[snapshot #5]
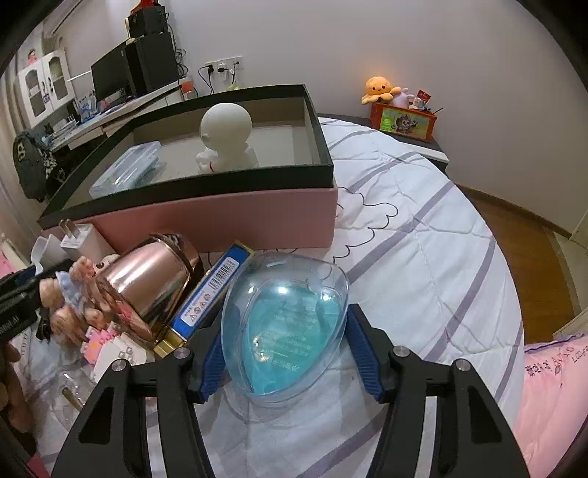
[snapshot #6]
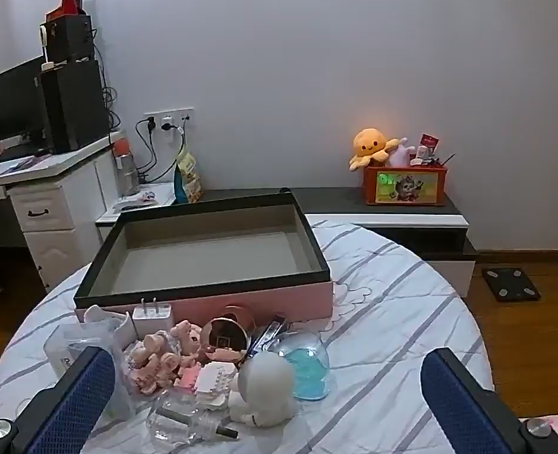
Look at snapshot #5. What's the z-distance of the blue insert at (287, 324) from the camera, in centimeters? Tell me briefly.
Approximately 10.0 centimetres.
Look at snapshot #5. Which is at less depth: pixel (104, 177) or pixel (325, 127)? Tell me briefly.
Looks like pixel (104, 177).
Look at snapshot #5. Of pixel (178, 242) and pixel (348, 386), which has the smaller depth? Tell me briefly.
Pretty sure it's pixel (348, 386).
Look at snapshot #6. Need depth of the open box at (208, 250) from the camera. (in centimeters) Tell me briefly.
About 52.7 centimetres from the camera.
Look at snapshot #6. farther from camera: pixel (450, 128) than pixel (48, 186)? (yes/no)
yes
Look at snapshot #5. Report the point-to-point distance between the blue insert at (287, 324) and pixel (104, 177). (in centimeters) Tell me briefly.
Close to 24.3 centimetres.
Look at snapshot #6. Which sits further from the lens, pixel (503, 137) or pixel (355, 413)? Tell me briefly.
The more distant is pixel (503, 137).
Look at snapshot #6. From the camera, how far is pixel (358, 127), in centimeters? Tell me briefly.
It's 149.5 centimetres away.
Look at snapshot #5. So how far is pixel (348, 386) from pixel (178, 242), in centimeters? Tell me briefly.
Around 11.5 centimetres, point to point.
